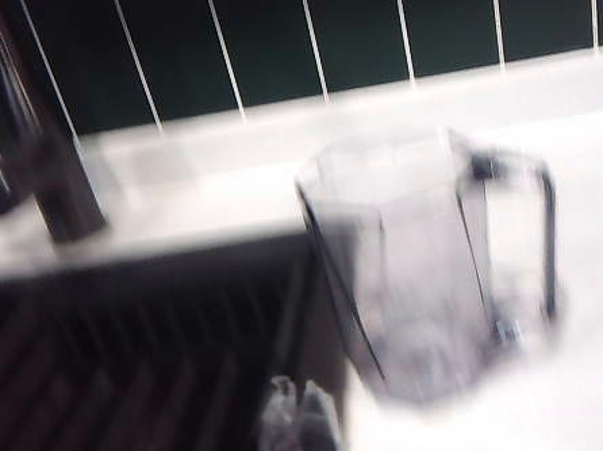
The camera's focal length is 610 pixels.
Please find the distance between the mug @ <423, 263> and the gripper's fingertips. (in centimetres) Tell me briefly.
Answer: I'd put it at 16.9 centimeters.
